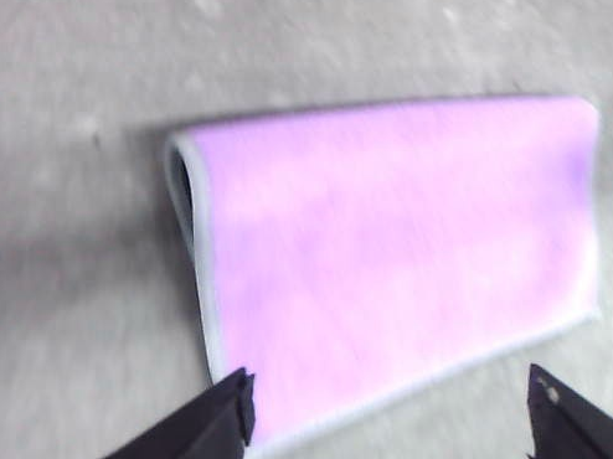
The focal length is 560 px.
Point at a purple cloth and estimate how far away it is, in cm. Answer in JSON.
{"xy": [392, 245], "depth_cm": 25.3}
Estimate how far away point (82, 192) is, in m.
0.190
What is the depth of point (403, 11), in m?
0.277
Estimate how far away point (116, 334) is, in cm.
19.3
